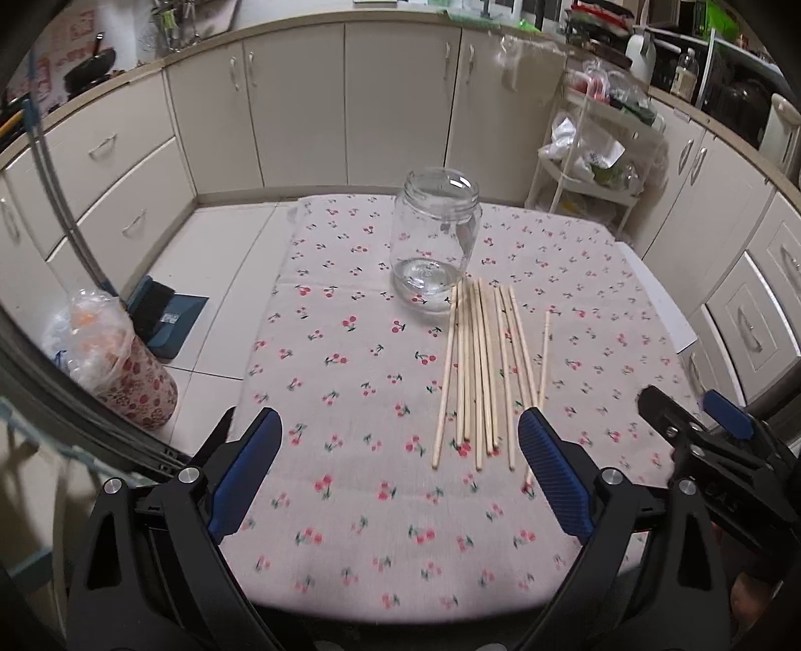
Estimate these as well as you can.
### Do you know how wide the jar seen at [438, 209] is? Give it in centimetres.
Around 7.8 centimetres

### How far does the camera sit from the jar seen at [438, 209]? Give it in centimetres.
Around 24.2 centimetres

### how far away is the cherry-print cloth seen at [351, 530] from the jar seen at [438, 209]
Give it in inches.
Around 10.1 inches

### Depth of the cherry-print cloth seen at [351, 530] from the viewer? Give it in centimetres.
Around 18.3 centimetres

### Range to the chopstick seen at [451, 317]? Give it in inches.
Around 12.1 inches

